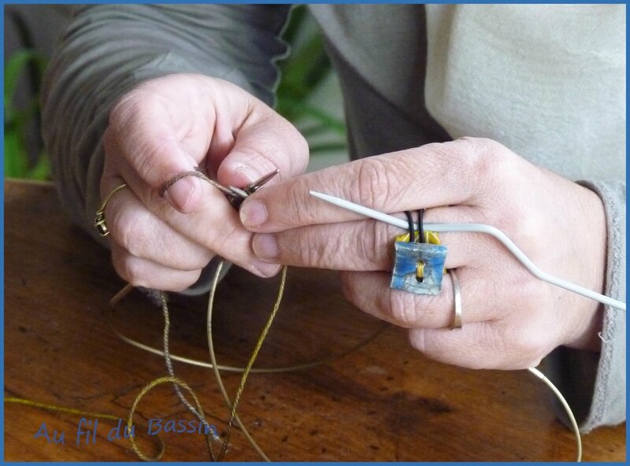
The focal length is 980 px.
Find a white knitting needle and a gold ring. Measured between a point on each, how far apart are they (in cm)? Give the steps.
White knitting needle: pixel (474, 229), depth ≈ 30.6 cm
Gold ring: pixel (457, 301), depth ≈ 31.6 cm
Gap across the image ≈ 2.4 cm
Depth gap = 31.6 - 30.6 = 1.0 cm
Distance = √(gap across the image² + depth gap²) = √(2.4² + 1.0²) = 2.6 cm
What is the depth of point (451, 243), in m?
0.309
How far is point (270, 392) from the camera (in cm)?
36.3
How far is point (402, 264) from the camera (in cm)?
30.7
